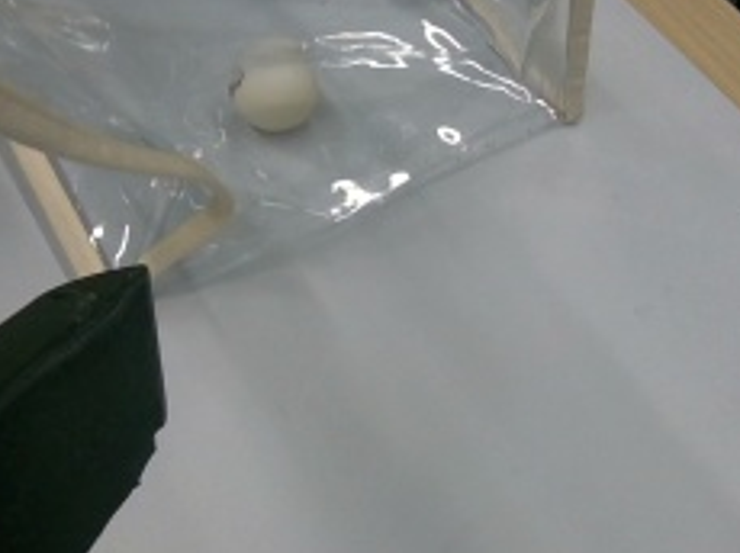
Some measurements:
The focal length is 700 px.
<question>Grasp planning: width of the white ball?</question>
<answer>4.0 cm.</answer>
